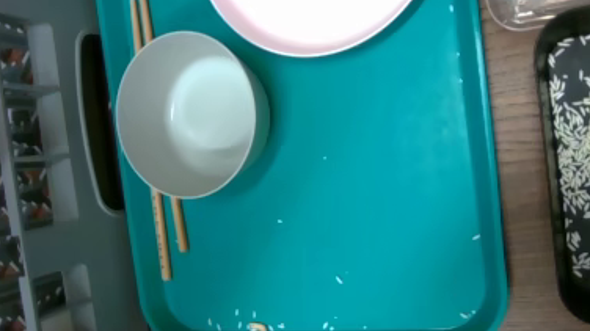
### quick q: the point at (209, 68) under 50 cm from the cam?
Yes

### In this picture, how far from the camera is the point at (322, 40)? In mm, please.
371 mm

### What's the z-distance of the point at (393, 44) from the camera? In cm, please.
35.5 cm

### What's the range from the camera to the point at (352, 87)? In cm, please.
36.9 cm

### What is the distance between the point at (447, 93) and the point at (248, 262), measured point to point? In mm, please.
205 mm

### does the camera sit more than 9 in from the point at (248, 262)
Yes

